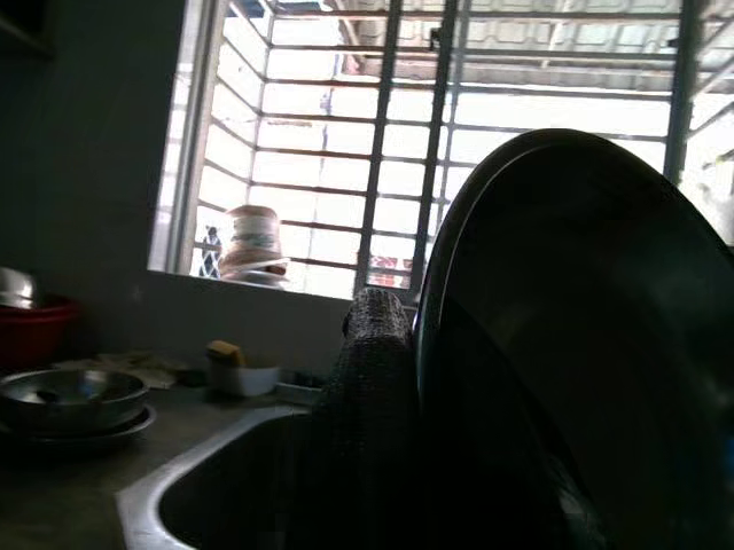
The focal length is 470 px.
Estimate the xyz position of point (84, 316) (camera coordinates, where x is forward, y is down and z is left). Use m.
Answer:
(1.021, 0.105, 0.621)

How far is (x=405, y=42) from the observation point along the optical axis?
3.481 ft

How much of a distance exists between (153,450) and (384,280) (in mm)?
573

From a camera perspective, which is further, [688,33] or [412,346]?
[688,33]

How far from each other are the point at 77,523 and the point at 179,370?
0.54 metres

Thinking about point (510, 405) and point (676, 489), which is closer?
point (510, 405)

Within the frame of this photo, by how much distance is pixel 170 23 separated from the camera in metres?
1.05

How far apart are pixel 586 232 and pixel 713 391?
0.07m

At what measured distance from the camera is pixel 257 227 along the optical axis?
1112 millimetres

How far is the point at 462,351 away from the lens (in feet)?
0.24

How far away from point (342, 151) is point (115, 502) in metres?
0.89

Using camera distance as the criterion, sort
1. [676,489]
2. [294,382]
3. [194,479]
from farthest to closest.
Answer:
1. [294,382]
2. [194,479]
3. [676,489]

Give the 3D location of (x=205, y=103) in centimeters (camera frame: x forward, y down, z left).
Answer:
(108.4, -38.8, 37.4)

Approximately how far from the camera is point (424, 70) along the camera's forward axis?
1.05m

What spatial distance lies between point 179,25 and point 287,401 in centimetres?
86.0

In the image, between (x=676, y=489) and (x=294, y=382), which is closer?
(x=676, y=489)

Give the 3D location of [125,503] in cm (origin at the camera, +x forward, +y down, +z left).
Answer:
(44.0, 22.4, 22.9)

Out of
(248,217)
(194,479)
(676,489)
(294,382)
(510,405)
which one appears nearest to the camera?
(510,405)

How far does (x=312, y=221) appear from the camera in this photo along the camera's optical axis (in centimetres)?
112.6

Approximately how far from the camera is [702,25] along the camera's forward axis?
0.98m

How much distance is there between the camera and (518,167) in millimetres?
114

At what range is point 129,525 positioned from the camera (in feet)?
1.33

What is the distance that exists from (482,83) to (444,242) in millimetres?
1118
